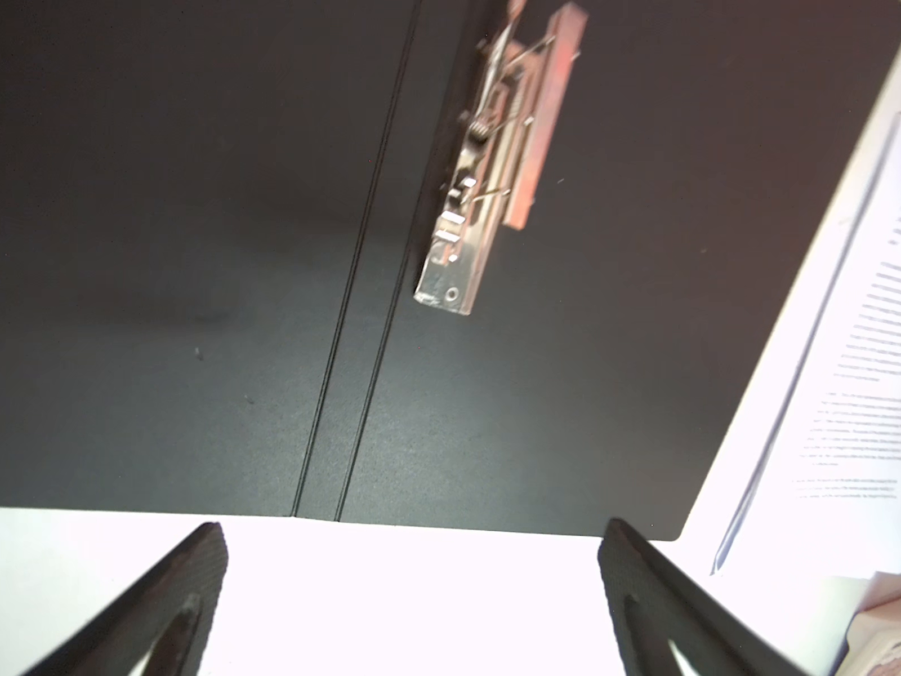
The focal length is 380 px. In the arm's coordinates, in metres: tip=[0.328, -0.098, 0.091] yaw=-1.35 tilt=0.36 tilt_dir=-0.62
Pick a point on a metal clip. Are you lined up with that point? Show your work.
Metal clip: pixel (509, 120)
Spot straight below the gripper: (353, 413)
Error right in the image ≈ 0.063 m
Error up in the image ≈ 0.114 m
Image right, in the arm's axes = (cos(yaw), sin(yaw)) = (cos(-1.35), sin(-1.35)) = (0.219, -0.976)
Image up, in the arm's axes = (-sin(yaw), cos(yaw)) = (0.976, 0.219)
Move = error right × image right + error up × image up = 0.063 × (0.219, -0.976) + 0.114 × (0.976, 0.219) = (0.125, -0.037) m
Target = tip + move = (0.328, -0.098) + (0.125, -0.037) = (0.453, -0.135) m
Length of the move = √(0.125² + (-0.037)²) = 0.130 m
Lined up (within 0.02 m)? 0.130 ≥ 0.02, so no
